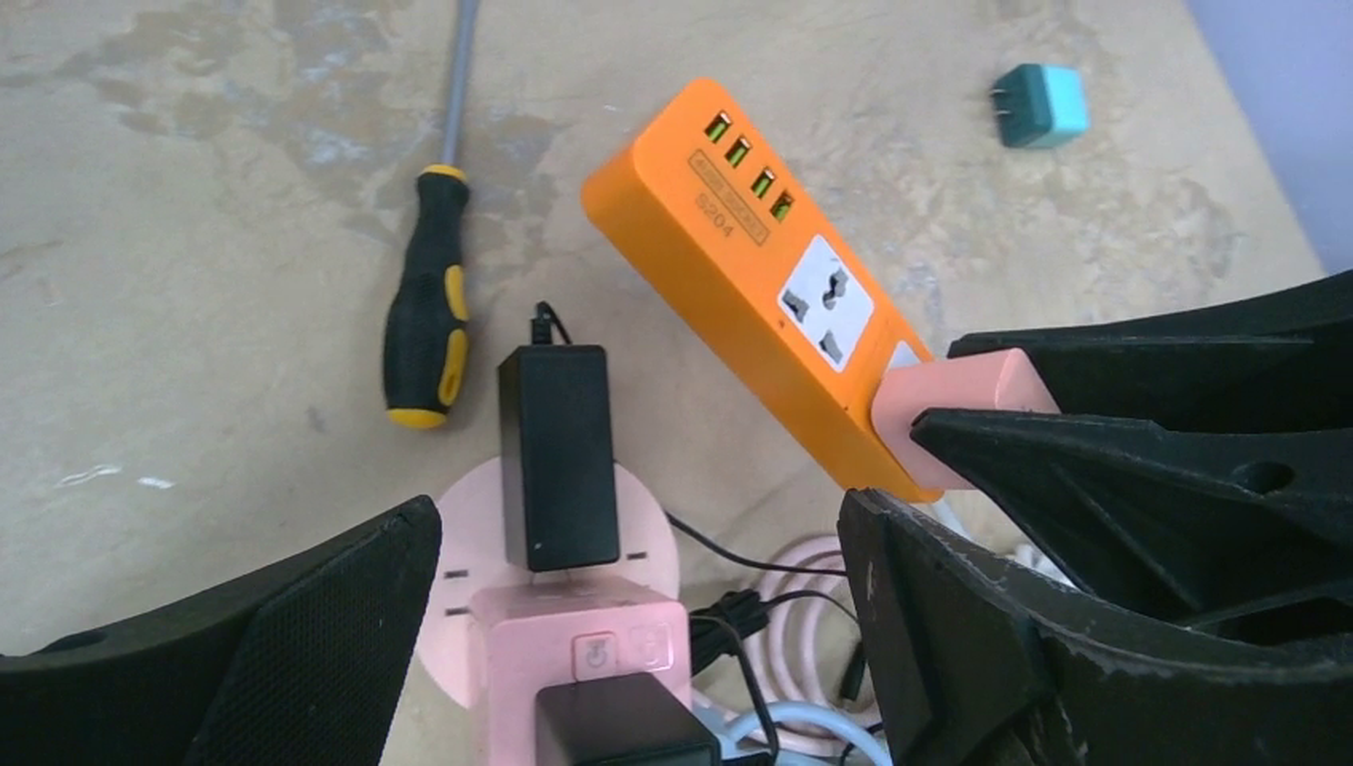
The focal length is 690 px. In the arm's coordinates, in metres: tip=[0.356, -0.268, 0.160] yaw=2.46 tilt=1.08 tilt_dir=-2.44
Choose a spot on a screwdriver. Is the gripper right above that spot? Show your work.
Screwdriver: pixel (425, 323)
Going straight down, the gripper lands at: (582, 509)
Gap right in the picture ≈ -0.051 m
Gap up in the picture ≈ 0.066 m
Picture right, in the arm's axes = (cos(yaw), sin(yaw)) = (cos(2.46), sin(2.46)) = (-0.777, 0.630)
Picture up, in the arm's axes = (-sin(yaw), cos(yaw)) = (-0.630, -0.777)
Move = gap right · picture right + gap up · picture up = -0.051 · (-0.777, 0.630) + 0.066 · (-0.630, -0.777) = (-0.002, -0.083) m
New position = tip + move = (0.356, -0.268) + (-0.002, -0.083) = (0.354, -0.351) m
Length of the move = √((-0.002)² + (-0.083)²) = 0.083 m
Lined up (within 0.02 m)? 0.083 ≥ 0.02, so no
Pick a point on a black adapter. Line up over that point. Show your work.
Black adapter: pixel (560, 522)
Going straight down, the gripper lands at: (582, 509)
Gap right in the picture ≈ -0.006 m
Gap up in the picture ≈ -0.004 m
Picture right, in the arm's axes = (cos(yaw), sin(yaw)) = (cos(2.46), sin(2.46)) = (-0.777, 0.630)
Picture up, in the arm's axes = (-sin(yaw), cos(yaw)) = (-0.630, -0.777)
Move = gap right · picture right + gap up · picture up = -0.006 · (-0.777, 0.630) + (-0.004) · (-0.630, -0.777) = (0.007, -0.001) m
New position = tip + move = (0.356, -0.268) + (0.007, -0.001) = (0.363, -0.269) m
Length of the move = √(0.007² + (-0.001)²) = 0.007 m
Lined up before moving (within 0.02 m)? 0.007 < 0.02, so yes
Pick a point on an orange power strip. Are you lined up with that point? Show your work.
Orange power strip: pixel (698, 203)
Going straight down, the gripper lands at: (582, 509)
Gap right in the picture ≈ 0.020 m
Gap up in the picture ≈ 0.085 m
Picture right, in the arm's axes = (cos(yaw), sin(yaw)) = (cos(2.46), sin(2.46)) = (-0.777, 0.630)
Picture up, in the arm's axes = (-sin(yaw), cos(yaw)) = (-0.630, -0.777)
Move = gap right · picture right + gap up · picture up = 0.020 · (-0.777, 0.630) + 0.085 · (-0.630, -0.777) = (-0.069, -0.053) m
New position = tip + move = (0.356, -0.268) + (-0.069, -0.053) = (0.287, -0.321) m
Length of the move = √((-0.069)² + (-0.053)²) = 0.087 m
Lined up (within 0.02 m)? 0.087 ≥ 0.02, so no
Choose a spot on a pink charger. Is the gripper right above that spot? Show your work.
Pink charger: pixel (988, 382)
Going straight down, the gripper lands at: (582, 509)
Gap right in the picture ≈ 0.100 m
Gap up in the picture ≈ 0.036 m
Picture right, in the arm's axes = (cos(yaw), sin(yaw)) = (cos(2.46), sin(2.46)) = (-0.777, 0.630)
Picture up, in the arm's axes = (-sin(yaw), cos(yaw)) = (-0.630, -0.777)
Move = gap right · picture right + gap up · picture up = 0.100 · (-0.777, 0.630) + 0.036 · (-0.630, -0.777) = (-0.100, 0.035) m
New position = tip + move = (0.356, -0.268) + (-0.100, 0.035) = (0.256, -0.233) m
Length of the move = √((-0.100)² + 0.035²) = 0.106 m
Lined up (within 0.02 m)? 0.106 ≥ 0.02, so no
